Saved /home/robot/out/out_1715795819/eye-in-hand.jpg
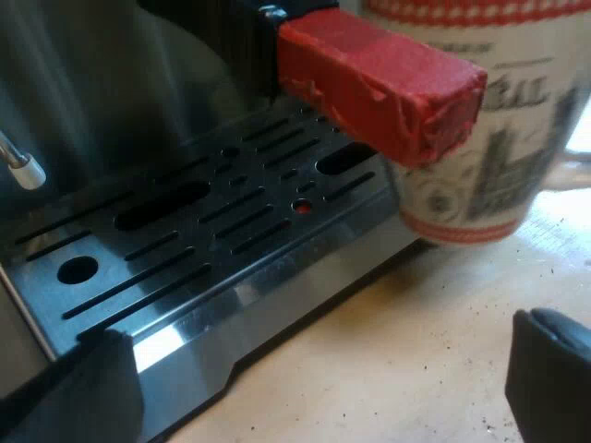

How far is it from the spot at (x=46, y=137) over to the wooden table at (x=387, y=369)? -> Around 8.1 inches
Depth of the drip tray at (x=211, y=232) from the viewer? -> Around 10.8 inches
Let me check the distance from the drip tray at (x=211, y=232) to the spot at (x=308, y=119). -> Around 4.4 inches
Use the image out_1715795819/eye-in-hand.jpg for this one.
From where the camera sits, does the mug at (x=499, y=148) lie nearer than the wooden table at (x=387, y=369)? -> Yes
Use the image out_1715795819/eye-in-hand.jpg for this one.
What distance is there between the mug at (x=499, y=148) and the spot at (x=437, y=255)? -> Around 5.4 inches
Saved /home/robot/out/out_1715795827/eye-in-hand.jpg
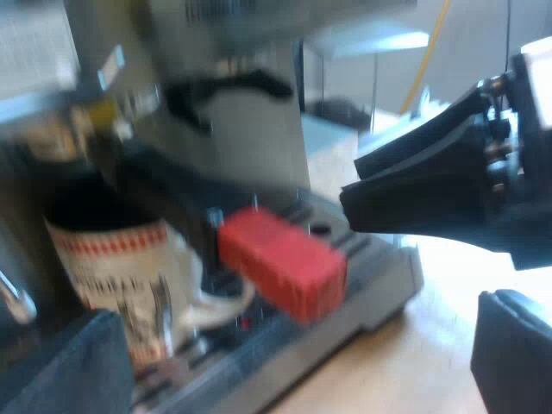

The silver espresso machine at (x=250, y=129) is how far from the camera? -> Around 16.0 inches
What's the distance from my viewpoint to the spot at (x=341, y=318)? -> Around 14.0 inches
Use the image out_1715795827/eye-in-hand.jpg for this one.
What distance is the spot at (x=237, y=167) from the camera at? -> Around 16.2 inches
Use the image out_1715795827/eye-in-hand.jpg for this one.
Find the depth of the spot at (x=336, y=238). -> Around 16.1 inches
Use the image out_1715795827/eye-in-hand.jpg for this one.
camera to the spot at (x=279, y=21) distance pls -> Around 10.0 inches
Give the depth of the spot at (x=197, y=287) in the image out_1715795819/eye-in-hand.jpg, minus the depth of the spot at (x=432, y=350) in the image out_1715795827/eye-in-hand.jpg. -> -5.2 inches
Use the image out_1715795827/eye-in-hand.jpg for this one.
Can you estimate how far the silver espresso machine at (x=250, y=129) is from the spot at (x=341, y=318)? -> Around 6.3 inches
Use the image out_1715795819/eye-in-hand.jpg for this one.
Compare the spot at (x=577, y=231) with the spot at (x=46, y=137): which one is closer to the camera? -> The spot at (x=46, y=137)
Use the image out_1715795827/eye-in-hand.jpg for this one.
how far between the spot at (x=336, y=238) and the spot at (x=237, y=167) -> Around 3.8 inches
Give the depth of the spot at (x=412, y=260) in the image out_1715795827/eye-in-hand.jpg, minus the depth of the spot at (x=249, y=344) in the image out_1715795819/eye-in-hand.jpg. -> 5.5 inches
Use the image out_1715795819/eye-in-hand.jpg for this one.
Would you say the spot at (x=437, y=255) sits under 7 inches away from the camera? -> No
